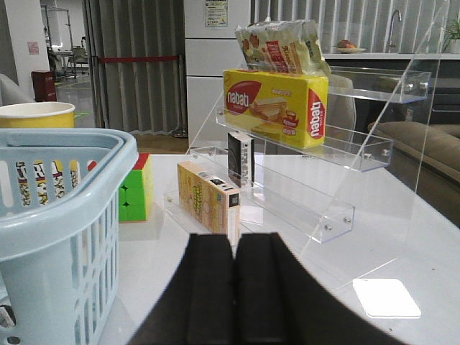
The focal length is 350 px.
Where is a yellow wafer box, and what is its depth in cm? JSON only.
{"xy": [282, 107], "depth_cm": 48.0}
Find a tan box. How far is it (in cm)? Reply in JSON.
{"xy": [208, 198], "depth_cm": 51.6}
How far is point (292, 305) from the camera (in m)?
0.075
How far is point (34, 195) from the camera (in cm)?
39.6
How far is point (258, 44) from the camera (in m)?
0.520
